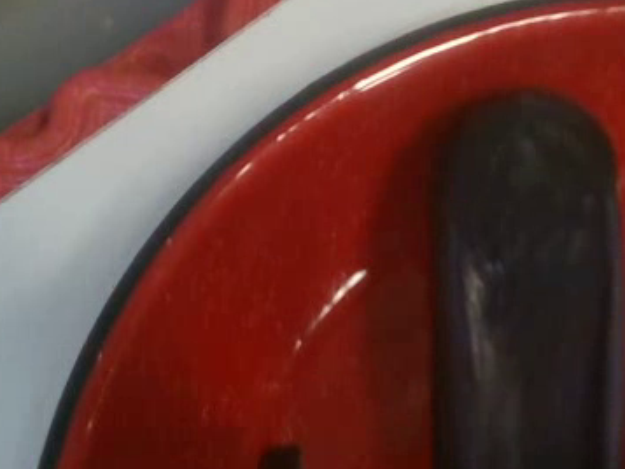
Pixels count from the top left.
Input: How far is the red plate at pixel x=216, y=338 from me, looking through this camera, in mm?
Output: 227 mm
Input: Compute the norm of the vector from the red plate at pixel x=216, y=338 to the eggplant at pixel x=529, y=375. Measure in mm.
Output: 67 mm
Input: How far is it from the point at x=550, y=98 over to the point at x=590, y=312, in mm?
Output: 48 mm
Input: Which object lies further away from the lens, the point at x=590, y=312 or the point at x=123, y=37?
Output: the point at x=123, y=37
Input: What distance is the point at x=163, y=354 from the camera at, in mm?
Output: 218 mm
